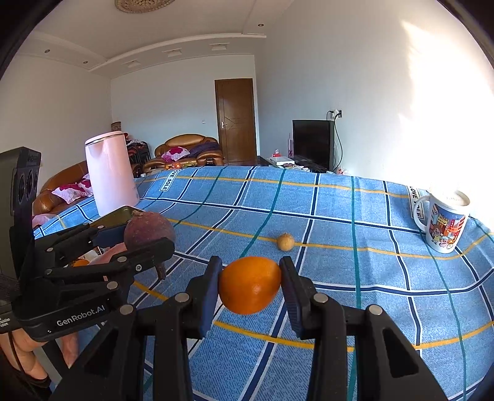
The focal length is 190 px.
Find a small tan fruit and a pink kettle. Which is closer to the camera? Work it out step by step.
Small tan fruit: at (285, 241), depth ≈ 25.7 cm
Pink kettle: at (111, 173), depth ≈ 38.0 cm
Depths: 25.7 < 38.0
Closer to the camera: small tan fruit
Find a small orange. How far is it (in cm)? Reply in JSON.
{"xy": [250, 285], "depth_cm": 9.5}
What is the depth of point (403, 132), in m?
0.782
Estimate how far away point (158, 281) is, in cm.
21.2
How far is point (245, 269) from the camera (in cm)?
10.1
